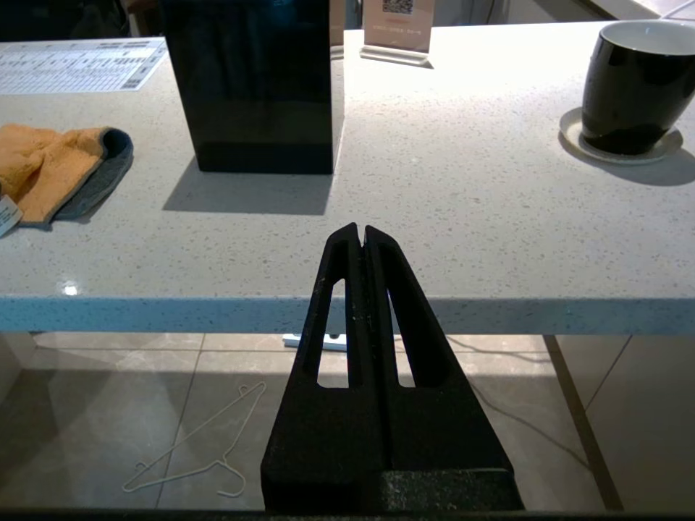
**Question:** From the camera, how far is pixel (594, 139)?
**Answer:** Around 49.2 centimeters.

**Question:** In three-dimensional space, how far apart are pixel (553, 441) and pixel (510, 318)?
**Answer:** Around 113.9 centimeters.

**Question:** Pixel (510, 318) is how far from the camera?
**Answer:** Around 35.3 centimeters.

**Question:** Estimate, in the real 3D scene, the distance from pixel (156, 135) to pixel (302, 161).
**Answer:** Around 20.3 centimeters.

**Question:** What's the depth of pixel (302, 161) in this frame?
**Answer:** Around 46.0 centimeters.

**Question:** Need depth of pixel (373, 27) from the camera.
**Answer:** Around 71.7 centimeters.

**Question:** How far does pixel (553, 441) lie from the point of view of this shot?
**Answer:** Around 130.3 centimeters.

